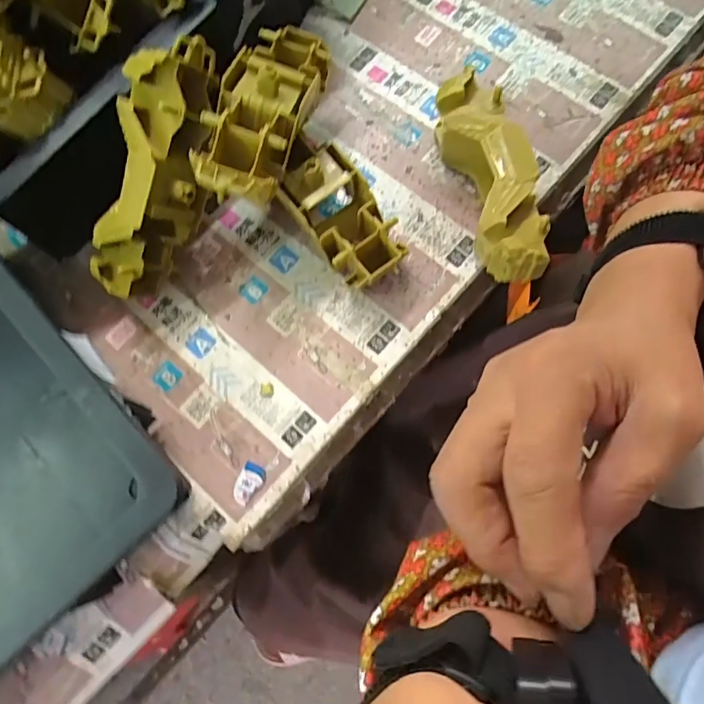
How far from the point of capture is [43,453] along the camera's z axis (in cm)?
37.1

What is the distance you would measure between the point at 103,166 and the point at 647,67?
1.462ft

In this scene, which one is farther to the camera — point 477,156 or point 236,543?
point 477,156

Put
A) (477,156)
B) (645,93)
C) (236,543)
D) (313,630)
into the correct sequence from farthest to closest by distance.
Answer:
(313,630)
(645,93)
(477,156)
(236,543)

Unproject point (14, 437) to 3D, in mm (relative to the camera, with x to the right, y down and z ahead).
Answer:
(-255, 65, 376)

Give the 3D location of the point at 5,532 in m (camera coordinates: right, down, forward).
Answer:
(-0.252, 0.132, 0.361)

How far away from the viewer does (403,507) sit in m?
0.483

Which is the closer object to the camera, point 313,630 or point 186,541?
point 186,541

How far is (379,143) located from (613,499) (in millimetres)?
345

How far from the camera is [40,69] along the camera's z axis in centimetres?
32.3

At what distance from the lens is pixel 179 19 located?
1.216ft

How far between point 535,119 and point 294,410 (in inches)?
12.18

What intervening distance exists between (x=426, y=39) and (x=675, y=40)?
8.39 inches

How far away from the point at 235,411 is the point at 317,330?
0.291 feet

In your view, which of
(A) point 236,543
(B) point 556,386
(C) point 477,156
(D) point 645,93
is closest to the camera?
(B) point 556,386

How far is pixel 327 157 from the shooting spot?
388mm

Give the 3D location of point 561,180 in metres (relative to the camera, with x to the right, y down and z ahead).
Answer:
(0.172, -0.140, 0.419)

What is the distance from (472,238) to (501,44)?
0.180m

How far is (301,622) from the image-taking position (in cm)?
50.5

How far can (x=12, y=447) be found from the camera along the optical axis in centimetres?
37.6

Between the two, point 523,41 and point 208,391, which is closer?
point 208,391

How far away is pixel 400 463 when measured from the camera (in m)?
0.512

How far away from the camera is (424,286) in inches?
15.74
